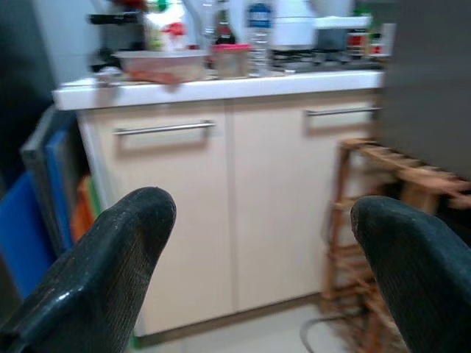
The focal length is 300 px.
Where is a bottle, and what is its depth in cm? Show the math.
Pixel: (260, 12)
Edges: (249, 38), (269, 38)
Size in the image = 269 − 249 = 20 px
Actual size ≈ 4.3 cm
Distance from the camera = focal length × actual size / size in the image = 300 × 4.3 / 20 = 64.5 cm
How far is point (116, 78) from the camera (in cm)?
55.8
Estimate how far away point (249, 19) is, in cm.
64.4
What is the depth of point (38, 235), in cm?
52.0
